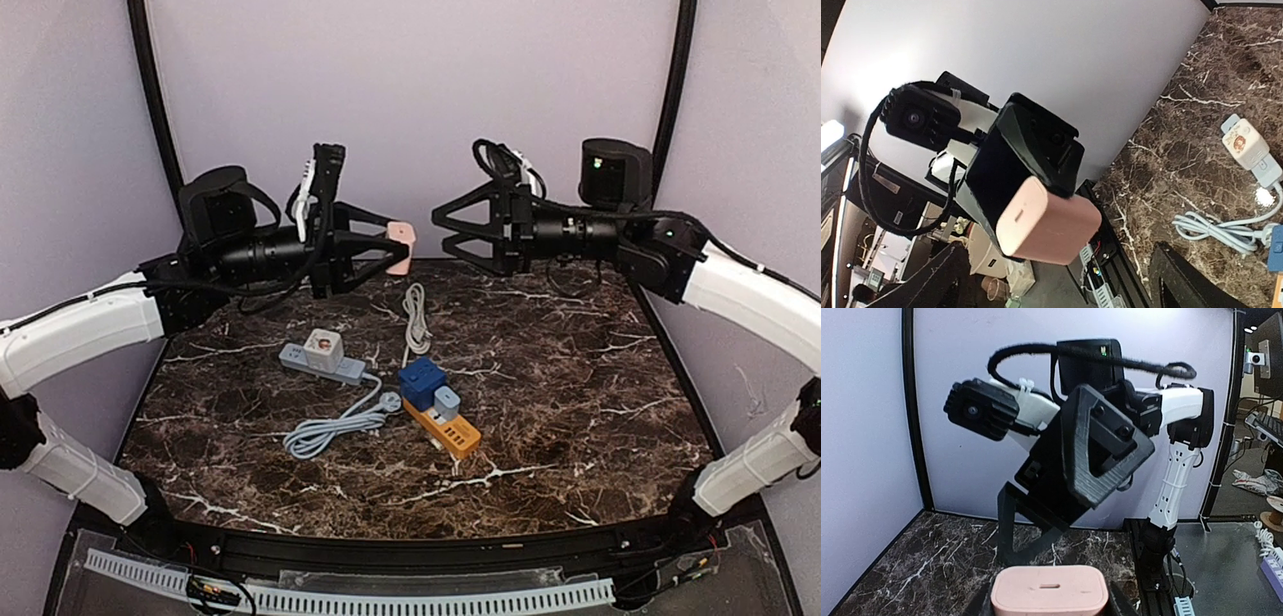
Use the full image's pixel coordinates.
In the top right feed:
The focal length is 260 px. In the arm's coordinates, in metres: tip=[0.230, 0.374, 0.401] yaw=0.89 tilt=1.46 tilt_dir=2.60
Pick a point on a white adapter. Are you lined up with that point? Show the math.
White adapter: at (1245, 145)
Spot straight below the gripper: (1279, 292)
Offset right in the image ≈ 0.068 m, ignoring height (the point only appears left of the landing spot because of the viewpoint)
Offset up in the image ≈ 0.210 m
Image right, in the arm's axes = (cos(yaw), sin(yaw)) = (cos(0.89), sin(0.89)) = (0.629, 0.777)
Image up, in the arm's axes = (-sin(yaw), cos(yaw)) = (-0.777, 0.629)
Move = offset right * image right + offset up * image up = 0.068 * (0.629, 0.777) + 0.210 * (-0.777, 0.629) = (-0.120, 0.185) m
Goal = tip + move = (0.230, 0.374) + (-0.120, 0.185) = (0.110, 0.559) m
Length of the move = sqrt((-0.120)^2 + 0.185^2) = 0.221 m
Lined up (within 0.02 m)? 0.221 >= 0.02, so no
